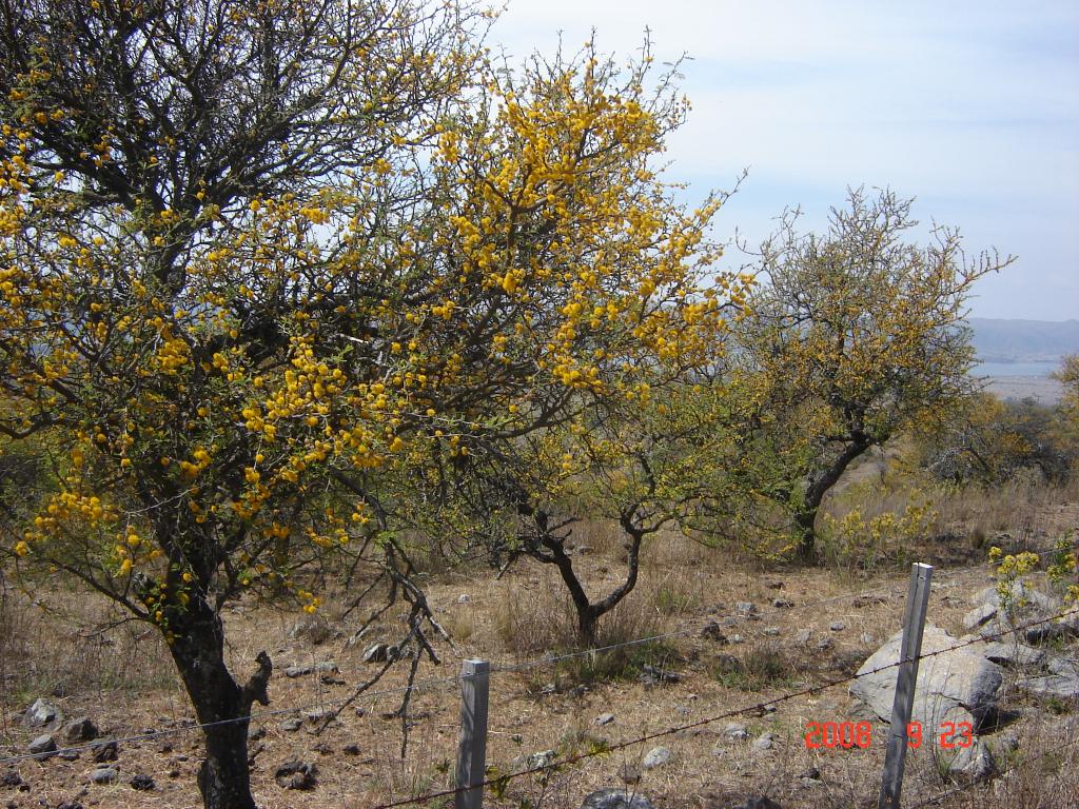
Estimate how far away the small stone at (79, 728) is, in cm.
568.9
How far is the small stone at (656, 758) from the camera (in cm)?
509.0
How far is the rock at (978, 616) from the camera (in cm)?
711.7
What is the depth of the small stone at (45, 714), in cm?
599.6
